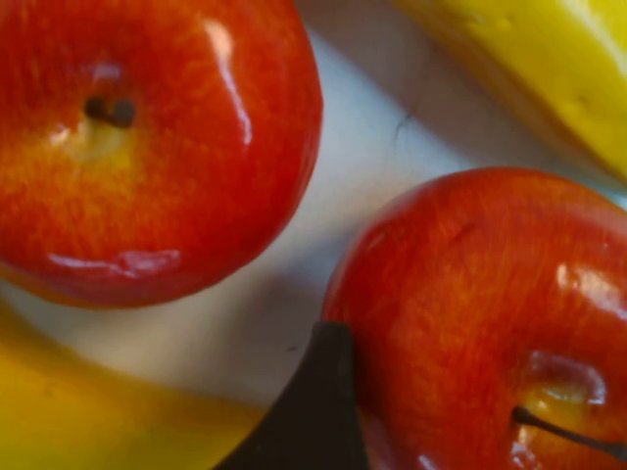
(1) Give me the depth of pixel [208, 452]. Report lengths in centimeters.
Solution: Looking through the camera, pixel [208, 452] is about 14.9cm away.
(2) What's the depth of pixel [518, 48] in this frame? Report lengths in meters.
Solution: Pixel [518, 48] is at a depth of 0.126m.
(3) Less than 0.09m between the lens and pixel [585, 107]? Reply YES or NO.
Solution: NO
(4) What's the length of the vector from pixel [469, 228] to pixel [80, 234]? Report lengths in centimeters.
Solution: Between pixel [469, 228] and pixel [80, 234], the distance is 6.5cm.
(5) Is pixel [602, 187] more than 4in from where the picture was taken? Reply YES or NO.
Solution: YES
